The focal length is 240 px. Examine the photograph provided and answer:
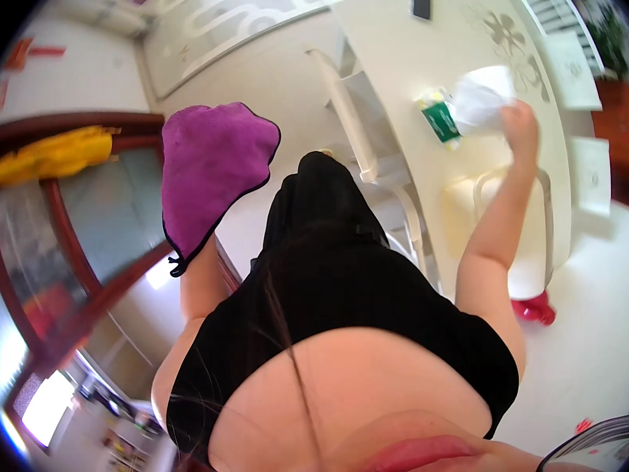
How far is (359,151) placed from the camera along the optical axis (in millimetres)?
490

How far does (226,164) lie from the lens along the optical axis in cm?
31.5

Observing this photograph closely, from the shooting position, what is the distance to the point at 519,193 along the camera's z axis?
27.9cm

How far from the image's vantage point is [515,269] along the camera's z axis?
0.48m

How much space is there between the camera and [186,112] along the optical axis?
26.9cm

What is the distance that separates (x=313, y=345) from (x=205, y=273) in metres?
0.22

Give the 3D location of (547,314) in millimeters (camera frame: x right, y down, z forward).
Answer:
(836, 277, 519)

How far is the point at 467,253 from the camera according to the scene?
14.66 inches

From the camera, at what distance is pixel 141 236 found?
107.3cm

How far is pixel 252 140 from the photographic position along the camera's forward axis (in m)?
0.33

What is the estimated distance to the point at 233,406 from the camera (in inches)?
5.65

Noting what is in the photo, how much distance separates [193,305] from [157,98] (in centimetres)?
171.2

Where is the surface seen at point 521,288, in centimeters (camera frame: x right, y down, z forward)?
(57.6, 14.3, 47.3)

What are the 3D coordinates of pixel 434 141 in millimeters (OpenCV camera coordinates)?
(335, -270, 582)
